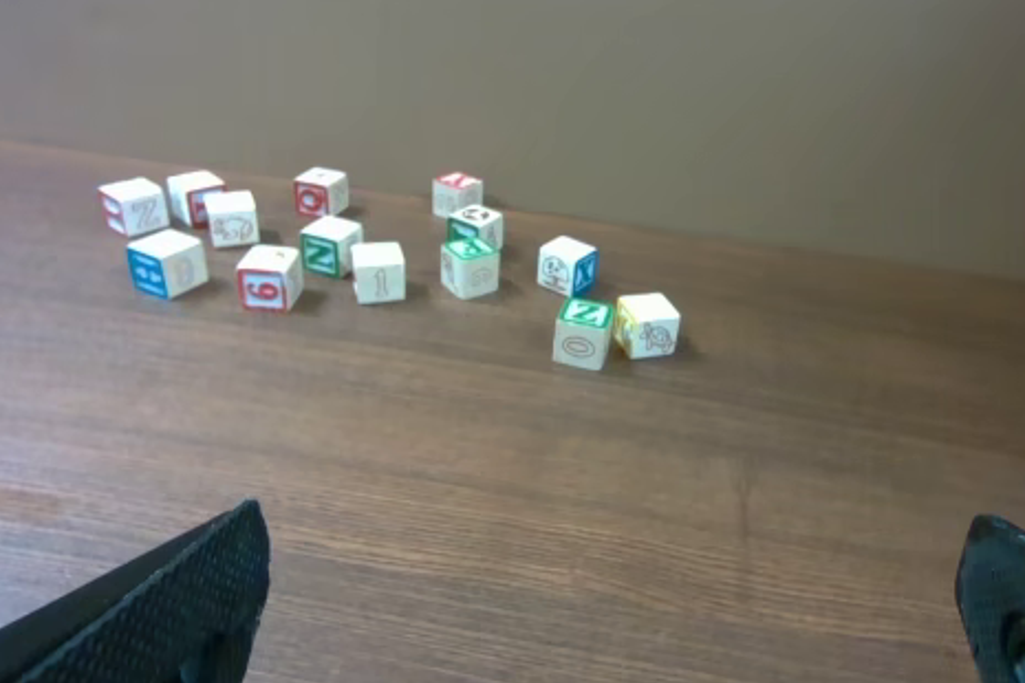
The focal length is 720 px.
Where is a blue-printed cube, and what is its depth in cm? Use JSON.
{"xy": [166, 263], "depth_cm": 43.3}
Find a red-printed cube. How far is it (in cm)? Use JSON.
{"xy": [267, 278], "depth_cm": 43.6}
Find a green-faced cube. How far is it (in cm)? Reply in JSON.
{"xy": [329, 245], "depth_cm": 47.9}
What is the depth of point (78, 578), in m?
0.270
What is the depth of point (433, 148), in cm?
61.5
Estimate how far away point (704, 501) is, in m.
0.351
